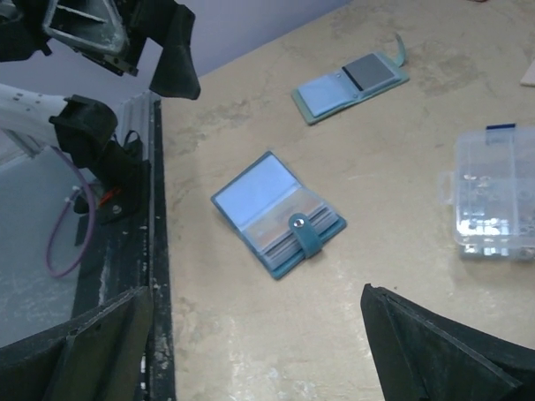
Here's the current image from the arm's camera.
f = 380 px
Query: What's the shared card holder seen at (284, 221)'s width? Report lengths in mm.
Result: 101 millimetres
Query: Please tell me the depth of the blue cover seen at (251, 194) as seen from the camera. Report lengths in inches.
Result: 19.5 inches
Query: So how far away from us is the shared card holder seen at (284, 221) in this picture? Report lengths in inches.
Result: 17.6 inches
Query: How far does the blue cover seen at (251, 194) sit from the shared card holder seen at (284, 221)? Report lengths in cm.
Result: 7.1 centimetres
